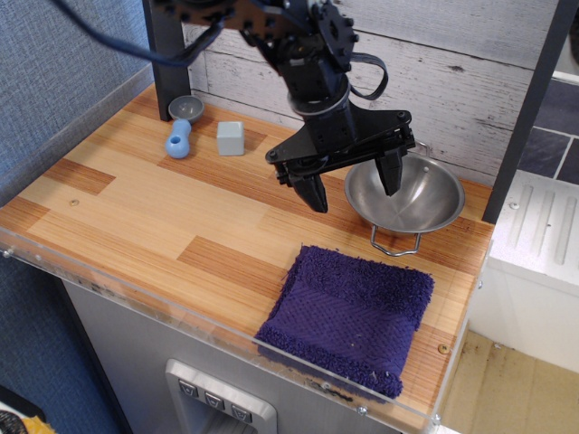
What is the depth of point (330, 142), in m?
0.366
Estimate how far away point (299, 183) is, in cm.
39.2
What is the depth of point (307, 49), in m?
0.313
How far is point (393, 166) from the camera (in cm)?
38.5
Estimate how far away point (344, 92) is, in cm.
33.3
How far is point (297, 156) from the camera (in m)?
0.378
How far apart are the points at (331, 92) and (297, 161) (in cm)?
7.5
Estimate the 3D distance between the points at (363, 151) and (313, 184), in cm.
4.3
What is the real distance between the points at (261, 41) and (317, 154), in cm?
9.2
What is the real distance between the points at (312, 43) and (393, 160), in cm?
10.7
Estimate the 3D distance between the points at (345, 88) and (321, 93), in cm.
1.6
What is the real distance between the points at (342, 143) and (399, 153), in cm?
4.1
